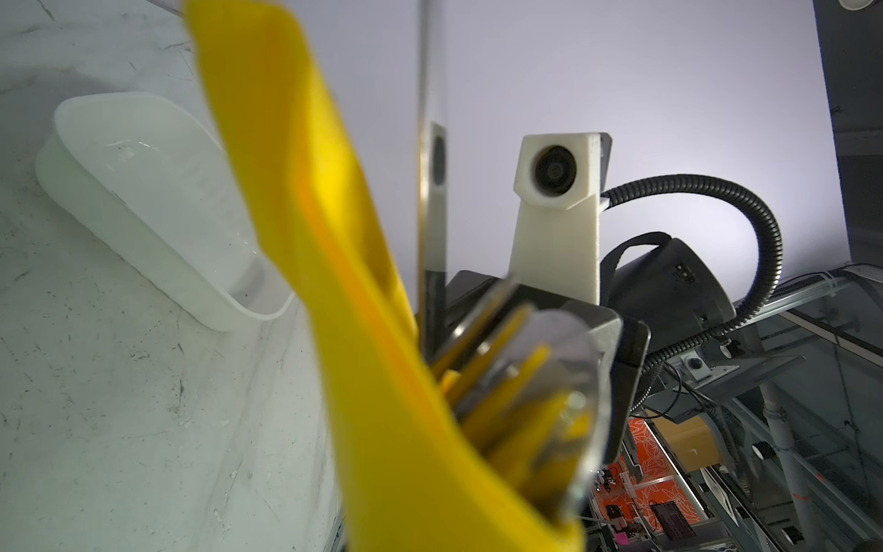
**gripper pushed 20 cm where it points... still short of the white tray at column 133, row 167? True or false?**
True.

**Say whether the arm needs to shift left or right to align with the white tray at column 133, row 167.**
Left.

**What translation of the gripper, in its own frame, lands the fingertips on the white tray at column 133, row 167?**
Left 33.1 cm, then up 3.0 cm, then forward 30.1 cm.

